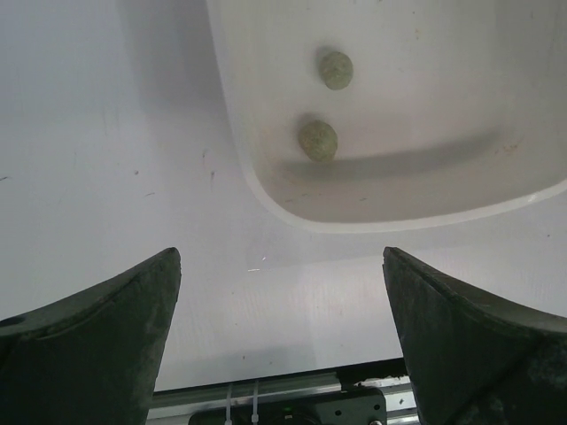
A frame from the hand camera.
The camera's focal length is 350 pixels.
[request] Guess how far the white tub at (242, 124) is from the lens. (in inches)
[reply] 9in
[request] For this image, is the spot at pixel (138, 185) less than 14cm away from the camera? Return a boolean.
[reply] false
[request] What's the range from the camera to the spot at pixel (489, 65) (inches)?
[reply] 12in
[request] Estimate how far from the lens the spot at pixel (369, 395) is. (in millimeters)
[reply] 351mm
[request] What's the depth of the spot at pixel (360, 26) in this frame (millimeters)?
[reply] 294mm
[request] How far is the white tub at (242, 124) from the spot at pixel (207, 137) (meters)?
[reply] 0.08m
